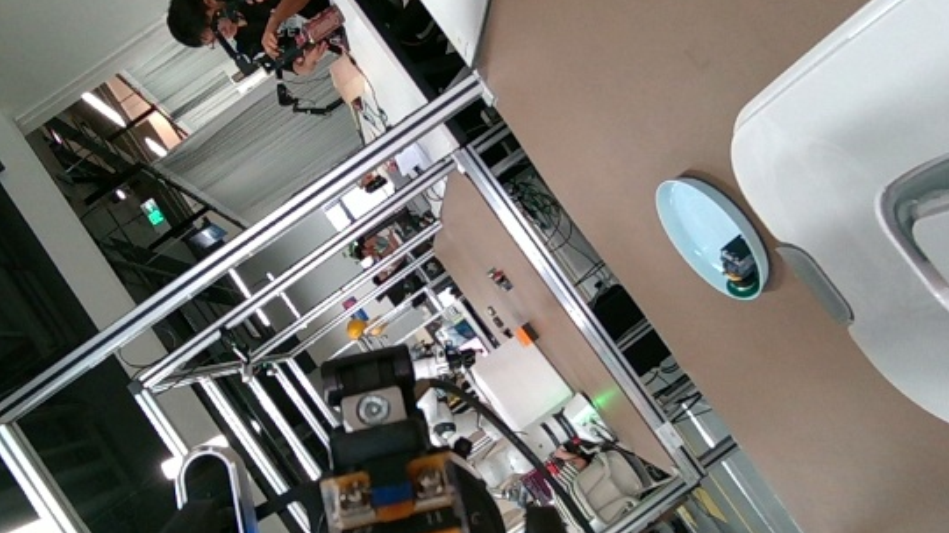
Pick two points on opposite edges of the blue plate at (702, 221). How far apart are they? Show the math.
True size ≈ 18.1 cm
Opposite edges: (661, 184), (764, 286)
Apparent size = sqrt((764 - 661)^2 + (286 - 184)^2) = 145 px
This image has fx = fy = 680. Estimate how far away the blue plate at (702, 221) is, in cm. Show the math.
Depth = focal length * true size / apparent size = 680 * 18.1 / 145 = 84.9 cm
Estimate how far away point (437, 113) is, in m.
1.34
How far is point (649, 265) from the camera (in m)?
1.14
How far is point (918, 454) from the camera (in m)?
0.76
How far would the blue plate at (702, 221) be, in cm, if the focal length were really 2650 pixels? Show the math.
Depth = focal length * true size / apparent size = 2650 * 18.1 / 145 = 330.8 cm
